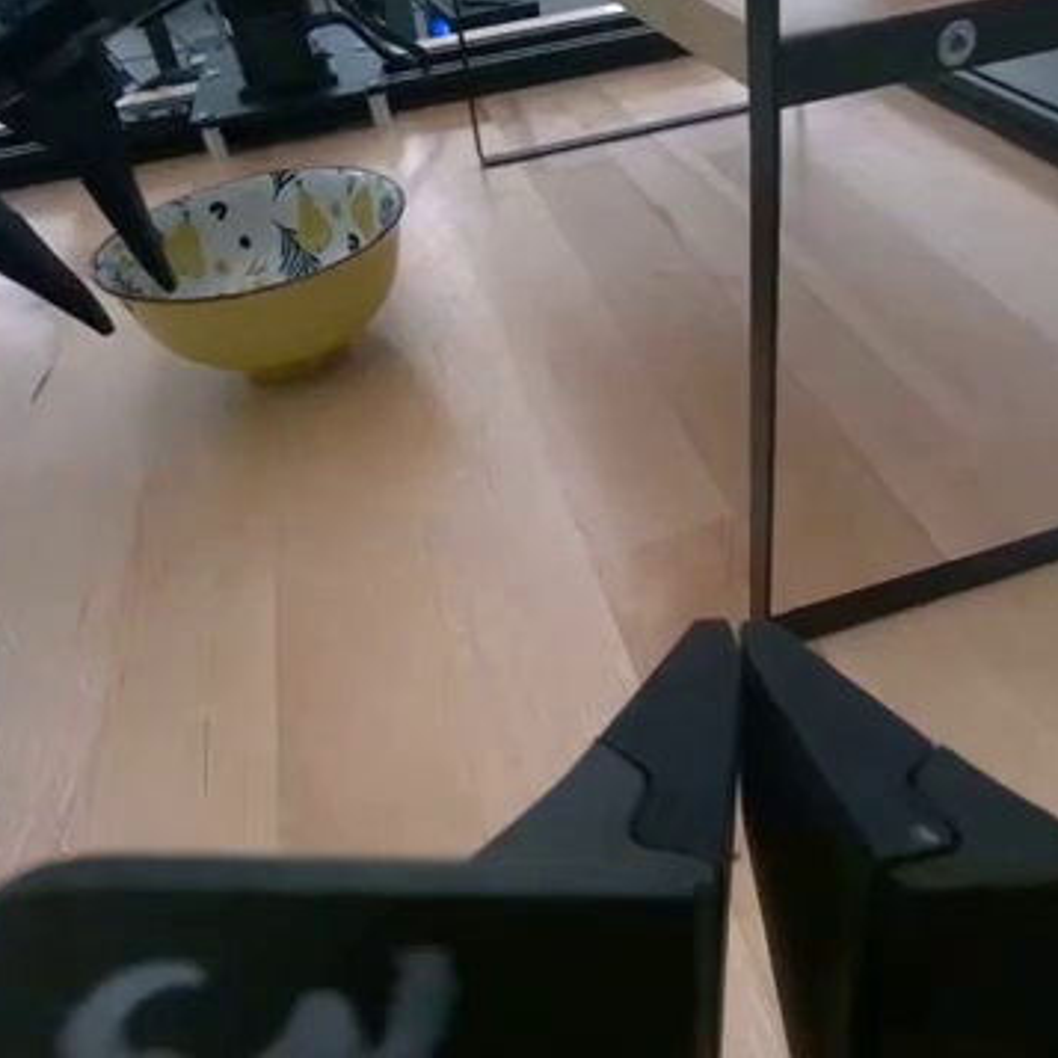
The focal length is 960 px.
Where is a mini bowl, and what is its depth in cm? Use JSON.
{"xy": [280, 238], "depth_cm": 42.1}
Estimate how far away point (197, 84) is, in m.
0.651
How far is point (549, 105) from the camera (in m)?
0.627
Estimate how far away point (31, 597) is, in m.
0.298
